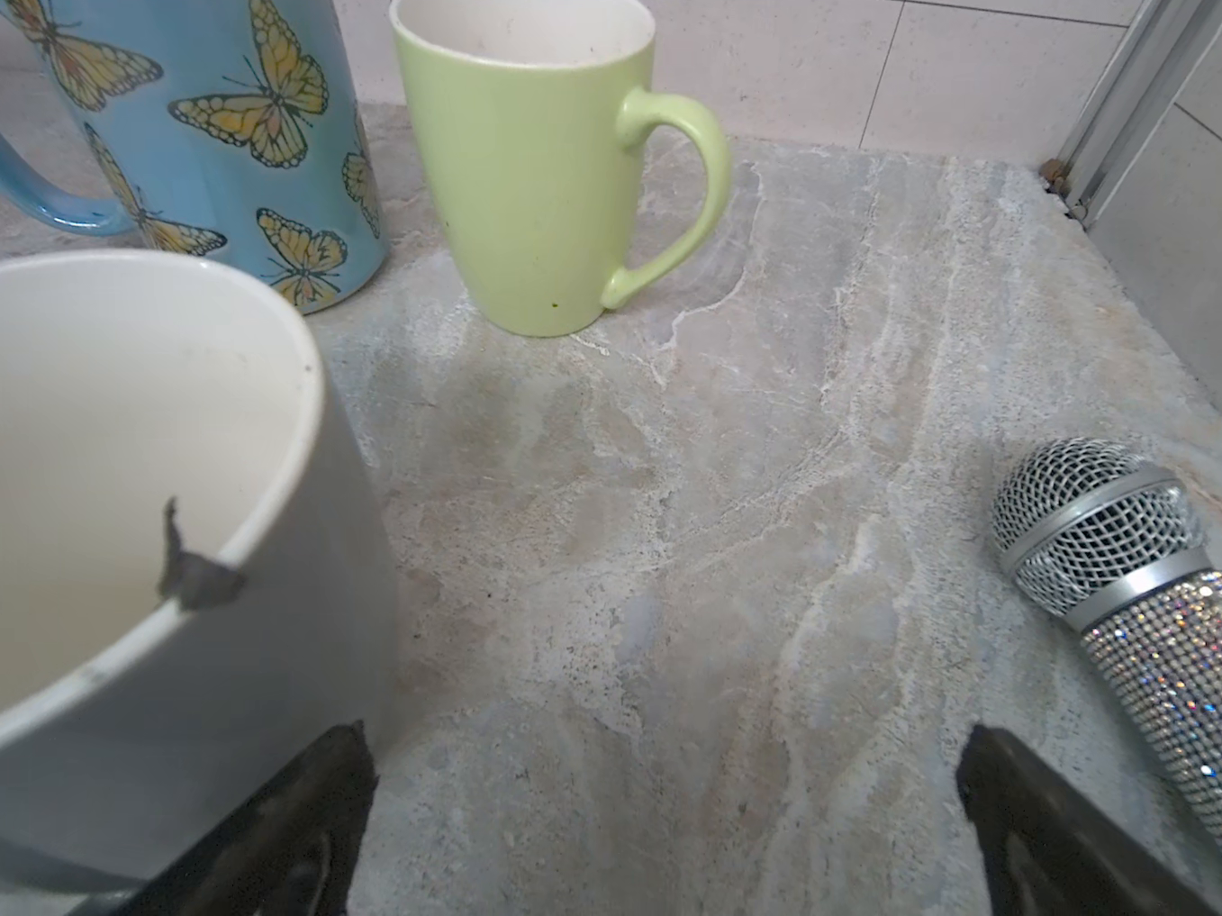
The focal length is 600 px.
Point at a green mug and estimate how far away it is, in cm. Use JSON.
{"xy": [550, 212], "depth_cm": 20.6}
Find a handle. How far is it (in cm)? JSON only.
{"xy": [10, 175], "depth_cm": 21.8}
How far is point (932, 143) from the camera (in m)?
0.43
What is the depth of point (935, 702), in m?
0.17
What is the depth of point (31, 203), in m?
0.22
